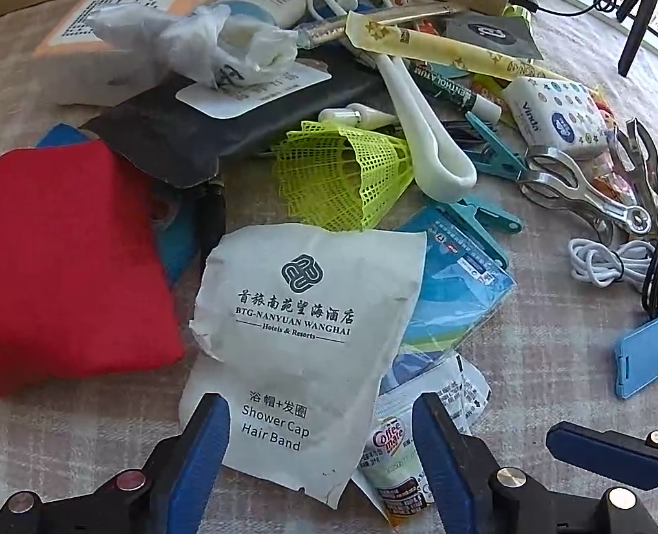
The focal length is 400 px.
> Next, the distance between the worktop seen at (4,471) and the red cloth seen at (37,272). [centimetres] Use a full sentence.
The red cloth seen at (37,272) lies at a distance from the worktop seen at (4,471) of about 9 cm.
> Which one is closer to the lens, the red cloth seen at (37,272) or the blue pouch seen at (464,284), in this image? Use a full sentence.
In this photo, of the red cloth seen at (37,272) and the blue pouch seen at (464,284), the one closer to the camera is the red cloth.
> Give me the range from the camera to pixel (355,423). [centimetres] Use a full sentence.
The estimated depth of pixel (355,423) from the camera is 11 cm.
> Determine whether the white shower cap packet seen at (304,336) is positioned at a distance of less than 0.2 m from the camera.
yes
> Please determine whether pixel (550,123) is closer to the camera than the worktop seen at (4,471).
no
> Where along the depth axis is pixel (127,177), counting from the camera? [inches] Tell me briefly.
Pixel (127,177) lies at roughly 5 in from the camera.
